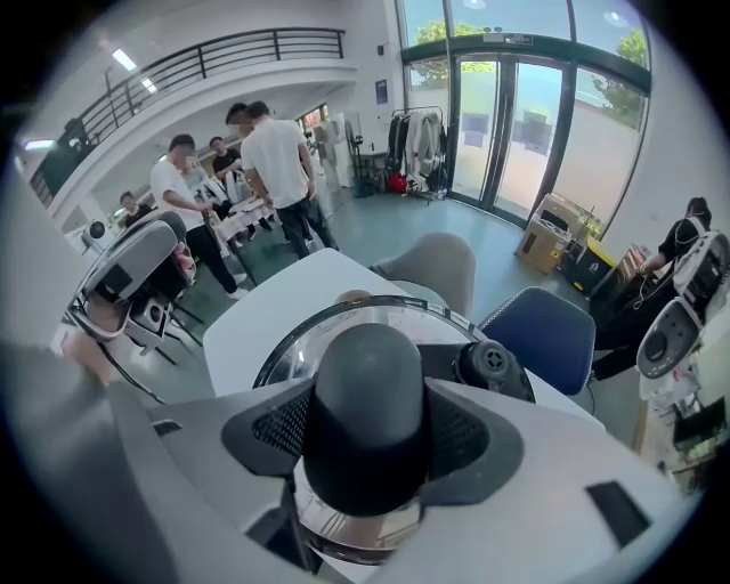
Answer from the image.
Q1. Tell me how far it is between the spot at pixel 334,160 and the spot at pixel 238,326.
A: 17.9 feet
B: 9.7 feet
A1. A

Q2. Give the depth of the spot at pixel 529,330 relative to the camera.
A: 2.8 feet
B: 1.4 feet
A2. B

Q3. In this image, which is closer: the spot at pixel 412,168 or the spot at pixel 238,326?
A: the spot at pixel 412,168
B: the spot at pixel 238,326
A3. B

Q4. As seen in the photo, which lies farther from the camera: the spot at pixel 334,160 or the spot at pixel 430,259?
A: the spot at pixel 430,259
B: the spot at pixel 334,160
A4. B

Q5. 30 feet: is the spot at pixel 353,192 farther than that from the camera?
A: Yes
B: No
A5. B

Q6. How far does the spot at pixel 457,148 sit from the spot at pixel 353,192?
A: 16.2 feet
B: 57.7 feet
C: 30.5 feet
D: 8.5 feet
A6. D

